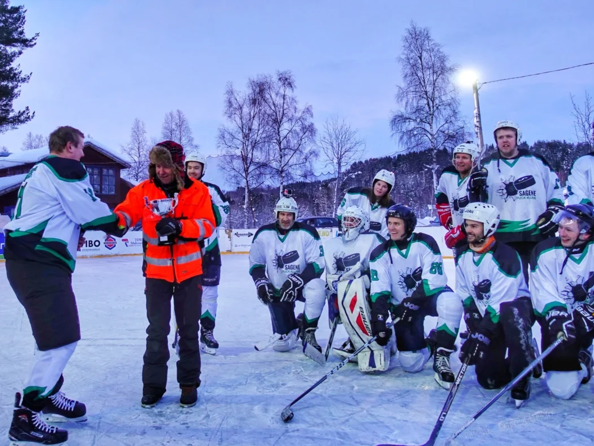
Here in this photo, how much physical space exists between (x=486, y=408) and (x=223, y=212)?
2.86 meters

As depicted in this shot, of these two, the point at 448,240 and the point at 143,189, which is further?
the point at 448,240

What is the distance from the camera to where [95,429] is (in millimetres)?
2513

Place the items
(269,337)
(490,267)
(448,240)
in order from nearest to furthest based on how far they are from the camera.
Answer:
(490,267), (448,240), (269,337)

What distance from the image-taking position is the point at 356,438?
7.85ft

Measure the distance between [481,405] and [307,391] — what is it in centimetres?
107

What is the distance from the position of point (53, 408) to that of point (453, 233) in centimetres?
301

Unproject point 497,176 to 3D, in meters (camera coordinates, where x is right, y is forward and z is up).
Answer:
(1.61, 3.75, 0.37)

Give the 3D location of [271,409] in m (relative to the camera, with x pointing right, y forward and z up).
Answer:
(-0.16, 2.79, -1.12)

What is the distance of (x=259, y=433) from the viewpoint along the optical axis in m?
2.46

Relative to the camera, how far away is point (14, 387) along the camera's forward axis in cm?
313

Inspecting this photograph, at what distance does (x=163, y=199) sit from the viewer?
2919 millimetres

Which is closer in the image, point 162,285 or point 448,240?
point 162,285

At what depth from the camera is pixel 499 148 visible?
148 inches

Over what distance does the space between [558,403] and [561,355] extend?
0.29m

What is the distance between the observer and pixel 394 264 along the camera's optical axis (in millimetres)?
3665

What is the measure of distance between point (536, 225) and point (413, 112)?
16687 millimetres

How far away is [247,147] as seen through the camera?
882 inches

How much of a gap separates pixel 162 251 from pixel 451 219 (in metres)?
2.55

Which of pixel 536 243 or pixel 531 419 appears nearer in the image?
pixel 531 419

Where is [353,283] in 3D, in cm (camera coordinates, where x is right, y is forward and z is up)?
(45, 366, -48)

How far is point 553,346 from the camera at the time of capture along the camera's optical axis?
2.78m

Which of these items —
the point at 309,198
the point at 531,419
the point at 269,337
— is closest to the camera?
the point at 531,419
